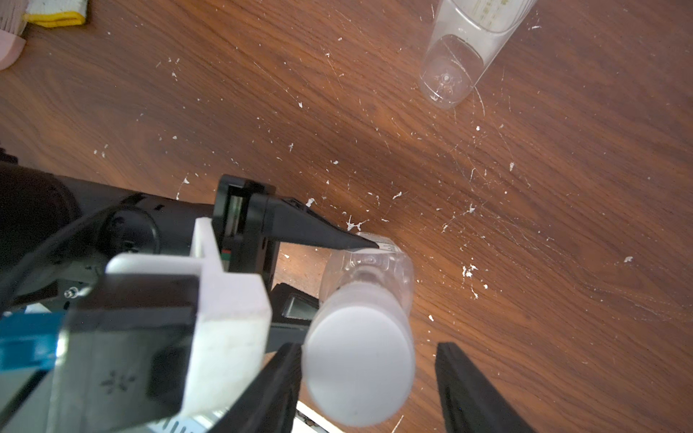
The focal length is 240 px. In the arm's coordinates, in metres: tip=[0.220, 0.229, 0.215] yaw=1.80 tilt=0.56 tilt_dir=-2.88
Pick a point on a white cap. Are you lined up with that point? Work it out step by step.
White cap: at (359, 366)
Going straight down, the gripper lands at: (360, 356)
Offset right in the picture ≈ 0.000 m
Offset up in the picture ≈ 0.004 m
Picture right, in the arm's axes = (cos(yaw), sin(yaw)) = (cos(1.80), sin(1.80)) = (-0.227, 0.974)
Picture up, in the arm's axes = (-sin(yaw), cos(yaw)) = (-0.974, -0.227)
Move = offset right × picture right + offset up × picture up = 0.000 × (-0.227, 0.974) + 0.004 × (-0.974, -0.227) = (-0.004, -0.001) m
New position = tip + move = (0.220, 0.229) + (-0.004, -0.001) = (0.216, 0.228) m
Distance to move = √((-0.004)² + (-0.001)²) = 0.004 m
Lined up (within 0.02 m)? 0.004 < 0.02, so yes
